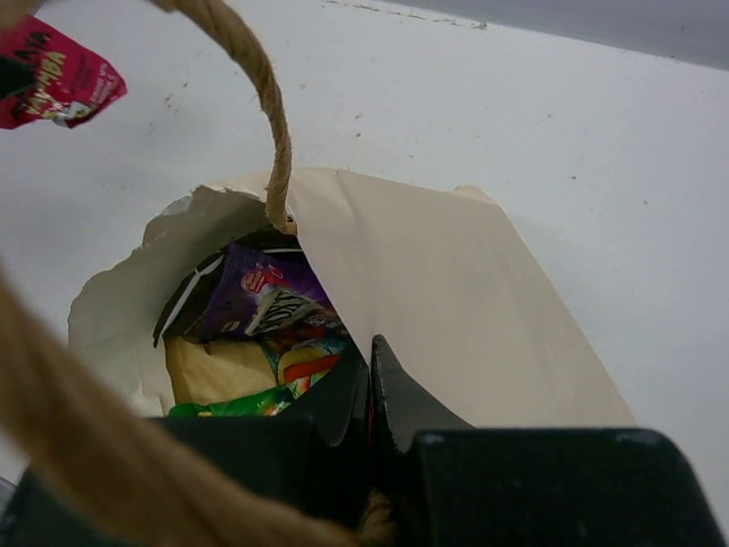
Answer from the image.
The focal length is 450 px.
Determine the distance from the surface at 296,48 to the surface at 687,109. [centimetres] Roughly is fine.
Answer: 47 cm
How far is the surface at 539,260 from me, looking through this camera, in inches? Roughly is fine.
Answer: 18 in
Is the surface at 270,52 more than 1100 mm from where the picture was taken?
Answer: No
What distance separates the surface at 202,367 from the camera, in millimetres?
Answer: 277 mm
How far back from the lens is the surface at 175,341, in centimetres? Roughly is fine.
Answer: 28 cm
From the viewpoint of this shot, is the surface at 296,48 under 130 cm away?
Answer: Yes
